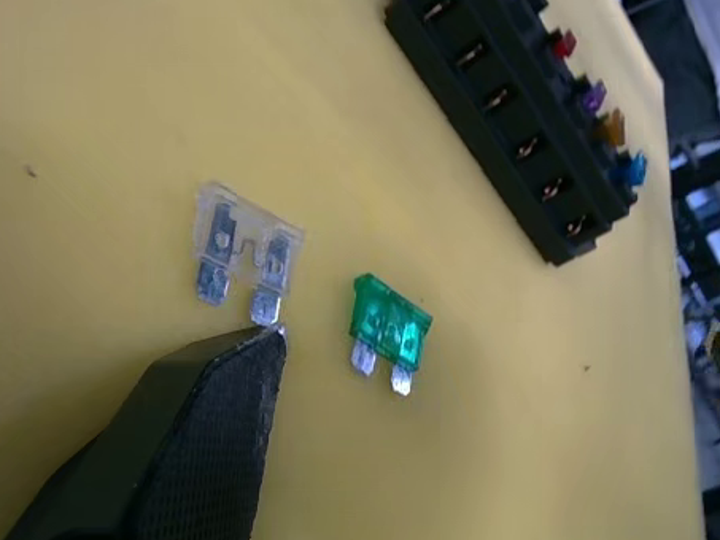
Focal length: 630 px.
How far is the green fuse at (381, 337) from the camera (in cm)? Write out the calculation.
Physical size: about 1.8 cm
Edge pixels: (371, 375), (395, 291)
Size in the image = sqrt((395 - 371)^2 + (375 - 291)^2) = 87 px
Depth = focal length * physical size / size in the image = 630 * 1.8 / 87 = 13.0 cm
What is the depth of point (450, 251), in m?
0.16
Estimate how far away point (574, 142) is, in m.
0.18
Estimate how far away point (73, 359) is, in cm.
7.5
